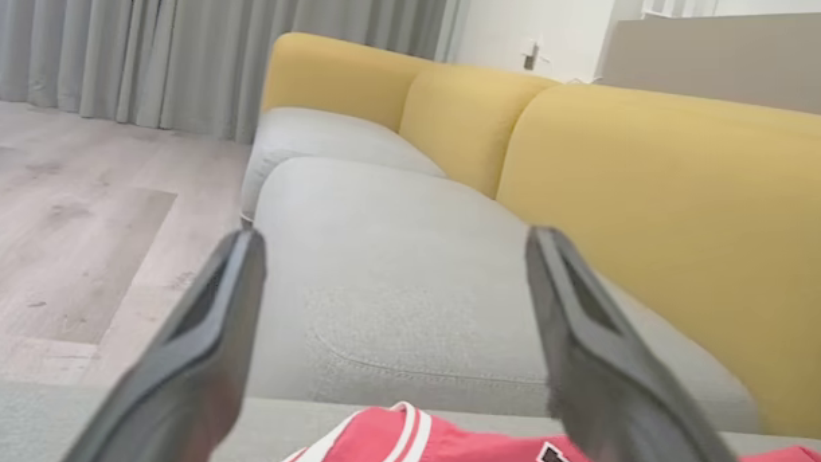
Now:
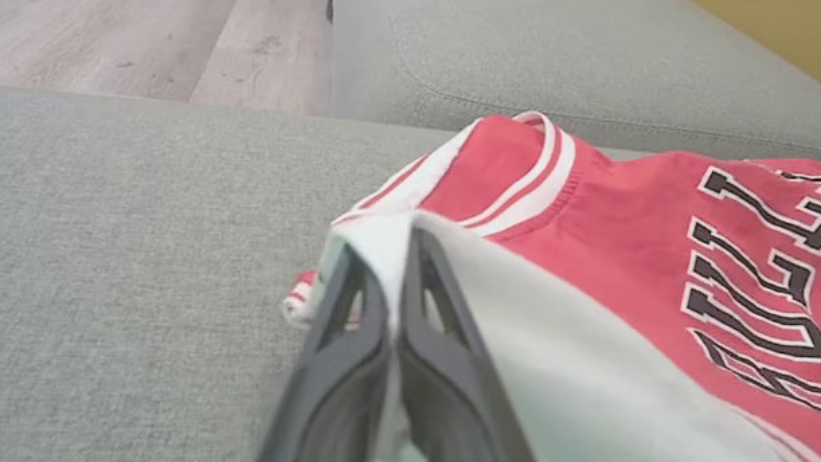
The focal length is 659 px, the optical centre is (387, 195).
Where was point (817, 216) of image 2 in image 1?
out of view
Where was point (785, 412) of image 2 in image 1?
out of view
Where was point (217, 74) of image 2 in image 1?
[131, 313]
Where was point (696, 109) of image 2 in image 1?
hidden
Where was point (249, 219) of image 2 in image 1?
out of view
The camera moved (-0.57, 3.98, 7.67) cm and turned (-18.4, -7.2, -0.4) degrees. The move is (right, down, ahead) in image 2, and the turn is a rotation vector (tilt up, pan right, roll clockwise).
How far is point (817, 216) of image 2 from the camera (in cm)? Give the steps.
Same point in image 1: out of view, so can't triangulate
Estimated depth ~ 28.4 cm
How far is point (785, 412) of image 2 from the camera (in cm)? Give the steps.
Same point in image 1: out of view, so can't triangulate
Estimated depth ~ 19.6 cm
